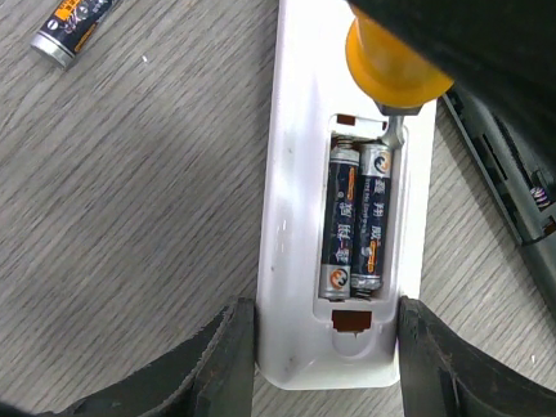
[request] In this wrist-cam shot, is the battery at (64,32) on the left or the right side of the fingers?
[reply] For the battery at (64,32), it's left.
[request] What's the remaining forward stroke to the battery at (64,32) (metres)?
[reply] I'd say 0.044 m.
